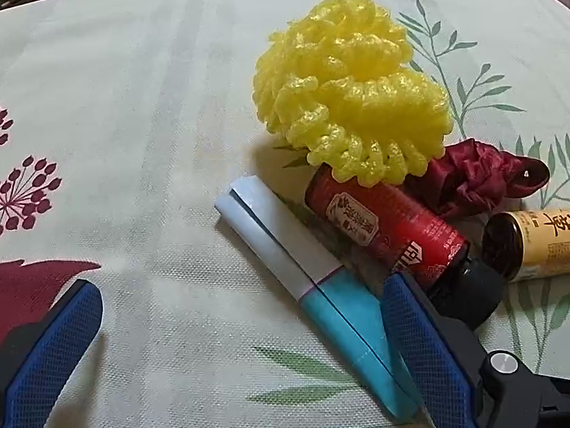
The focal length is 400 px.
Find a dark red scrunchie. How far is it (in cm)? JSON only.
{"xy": [473, 175], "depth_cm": 12.1}
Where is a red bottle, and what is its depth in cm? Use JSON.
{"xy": [393, 226], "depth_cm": 11.3}
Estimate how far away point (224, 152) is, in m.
0.164
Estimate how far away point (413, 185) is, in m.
0.133
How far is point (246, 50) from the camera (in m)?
0.210
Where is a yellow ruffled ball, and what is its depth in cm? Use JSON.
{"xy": [335, 83], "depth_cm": 9.8}
